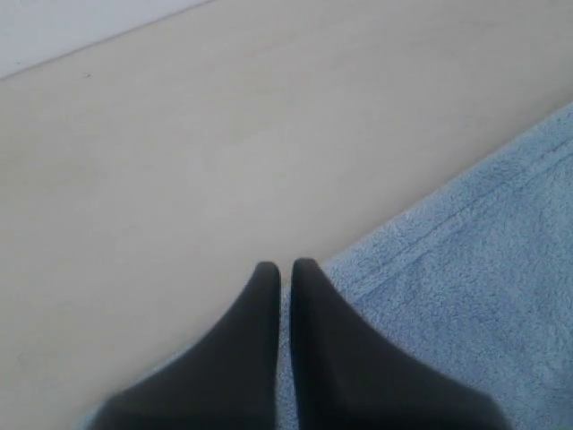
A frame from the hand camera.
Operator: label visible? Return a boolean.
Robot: False
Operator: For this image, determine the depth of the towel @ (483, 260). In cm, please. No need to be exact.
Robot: 21 centimetres
